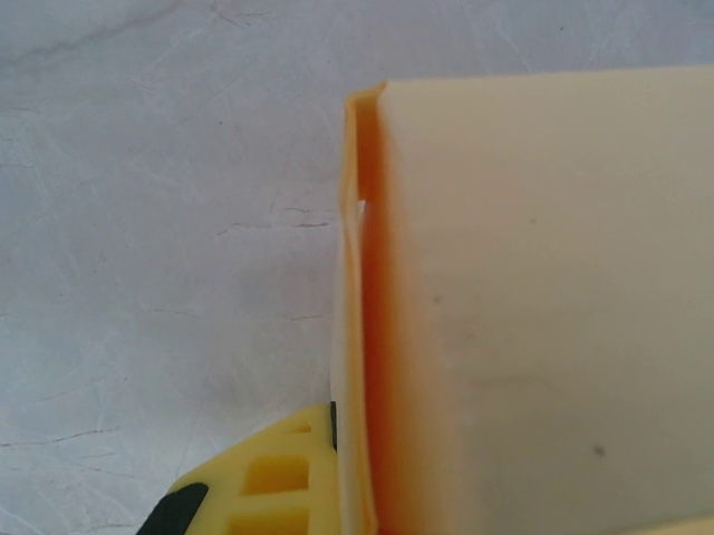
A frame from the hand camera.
Prompt: What distance is there between pixel (305, 71) and pixel (42, 249)? [centimetres] Tell me briefly.
Response: Estimated: 9.0 cm.

Prompt: What is the distance between pixel (227, 84) and pixel (288, 115), measured point to point? [centimetres] Tell me briefly.
Response: 2.0 cm

Prompt: What's the distance to pixel (299, 399) from the camera position? [centimetres] Tell me briefly.
Response: Pixel (299, 399) sits about 12.7 cm away.

Prompt: Can you tell how far pixel (288, 115) is from the camera? [centimetres] Tell me briefly.
Response: It's 13.1 cm away.

Prompt: Pixel (305, 71) is less than 19 cm from camera, true? Answer yes or no.
Response: Yes

Prompt: From where this photo was taken, how far away is pixel (227, 84)? [centimetres] Tell me briefly.
Response: About 12.9 cm.

